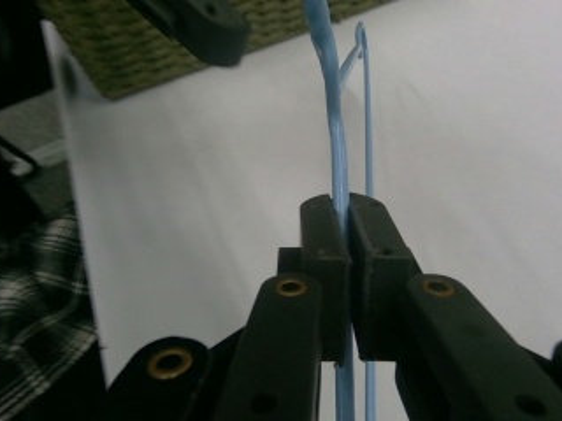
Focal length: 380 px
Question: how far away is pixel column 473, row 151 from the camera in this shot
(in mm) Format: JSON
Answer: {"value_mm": 282}

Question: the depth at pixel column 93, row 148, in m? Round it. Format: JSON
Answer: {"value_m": 0.34}

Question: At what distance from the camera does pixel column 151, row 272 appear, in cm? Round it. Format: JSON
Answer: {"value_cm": 27}

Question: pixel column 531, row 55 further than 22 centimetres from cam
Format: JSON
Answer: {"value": true}

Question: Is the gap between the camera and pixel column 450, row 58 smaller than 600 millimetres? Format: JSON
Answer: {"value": true}

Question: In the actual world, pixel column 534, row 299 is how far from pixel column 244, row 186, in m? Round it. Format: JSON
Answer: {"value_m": 0.21}

